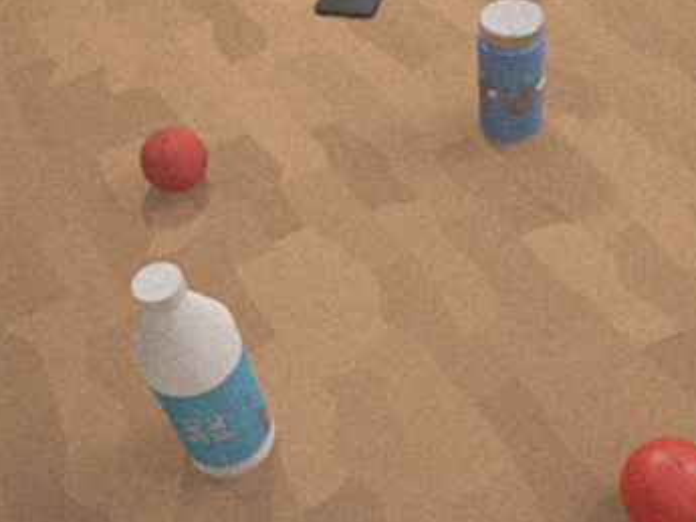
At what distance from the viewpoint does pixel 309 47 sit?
99.1cm

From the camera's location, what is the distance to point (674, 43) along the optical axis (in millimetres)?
913

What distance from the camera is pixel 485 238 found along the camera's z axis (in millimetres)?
770

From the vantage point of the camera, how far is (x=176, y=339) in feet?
1.787

